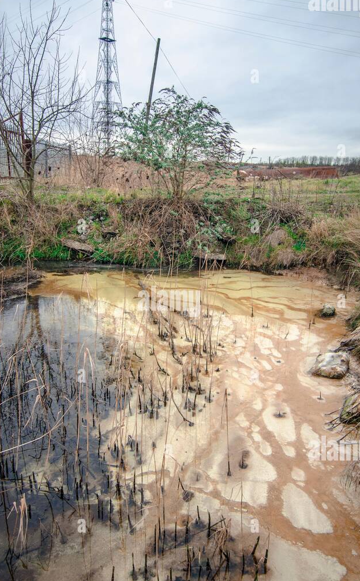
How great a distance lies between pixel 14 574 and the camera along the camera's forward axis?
2109mm

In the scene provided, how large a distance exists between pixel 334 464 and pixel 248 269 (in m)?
6.50

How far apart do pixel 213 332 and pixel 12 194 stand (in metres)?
6.62

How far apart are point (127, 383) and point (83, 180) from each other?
9.42 meters

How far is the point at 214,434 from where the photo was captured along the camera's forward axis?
3.44m

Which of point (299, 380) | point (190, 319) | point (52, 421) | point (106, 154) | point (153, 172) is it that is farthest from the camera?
point (106, 154)

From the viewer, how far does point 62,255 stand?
9562 millimetres

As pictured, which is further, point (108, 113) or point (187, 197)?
point (108, 113)

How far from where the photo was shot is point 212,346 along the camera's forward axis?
5223 millimetres

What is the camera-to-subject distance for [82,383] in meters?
4.17

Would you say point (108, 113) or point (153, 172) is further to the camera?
point (108, 113)

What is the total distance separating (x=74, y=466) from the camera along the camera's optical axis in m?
2.93

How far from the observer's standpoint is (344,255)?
8.55 meters

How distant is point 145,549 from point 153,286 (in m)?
5.01

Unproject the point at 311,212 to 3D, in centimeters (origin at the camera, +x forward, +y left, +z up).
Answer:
(989, -303, 177)

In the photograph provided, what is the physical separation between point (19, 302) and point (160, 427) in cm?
429

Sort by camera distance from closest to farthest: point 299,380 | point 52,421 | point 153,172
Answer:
point 52,421, point 299,380, point 153,172

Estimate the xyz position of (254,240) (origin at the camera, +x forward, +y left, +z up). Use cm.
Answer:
(970, -170, 112)

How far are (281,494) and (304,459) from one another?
1.53 feet

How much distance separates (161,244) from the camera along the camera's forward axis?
949 centimetres

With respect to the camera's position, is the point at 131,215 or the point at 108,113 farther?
the point at 108,113

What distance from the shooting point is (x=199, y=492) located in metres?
2.78

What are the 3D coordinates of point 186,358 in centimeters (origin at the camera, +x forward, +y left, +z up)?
(483, -7, -81)
